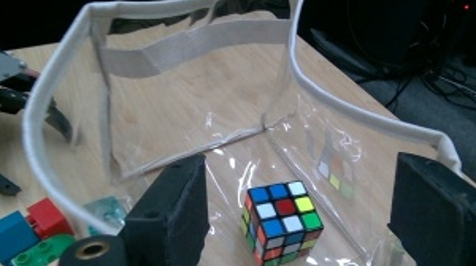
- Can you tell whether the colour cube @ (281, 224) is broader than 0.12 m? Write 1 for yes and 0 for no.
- 0
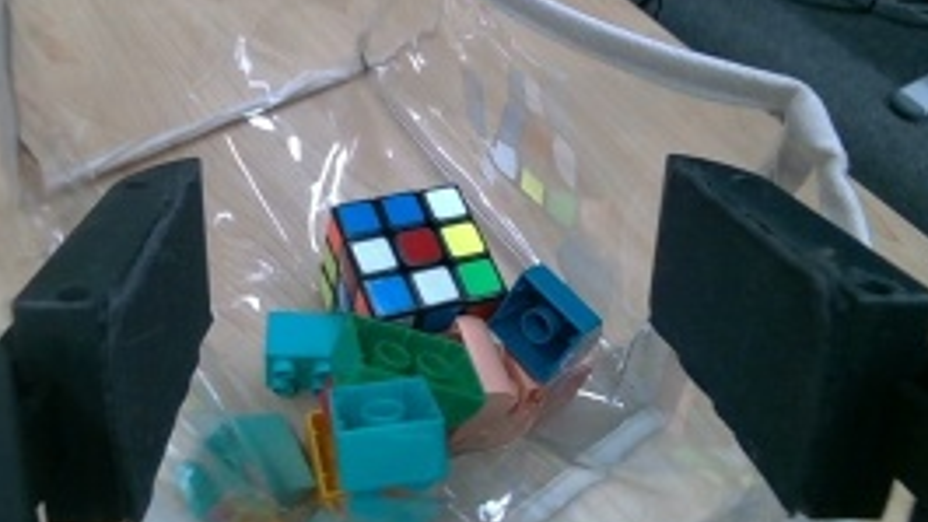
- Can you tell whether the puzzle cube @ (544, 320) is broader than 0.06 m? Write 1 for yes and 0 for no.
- 0
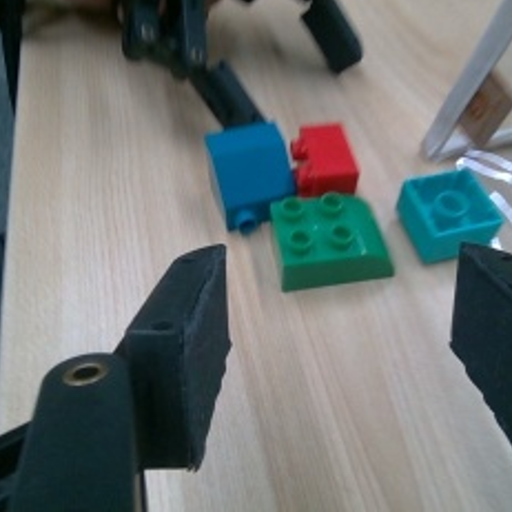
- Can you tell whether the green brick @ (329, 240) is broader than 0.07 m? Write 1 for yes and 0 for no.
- 0
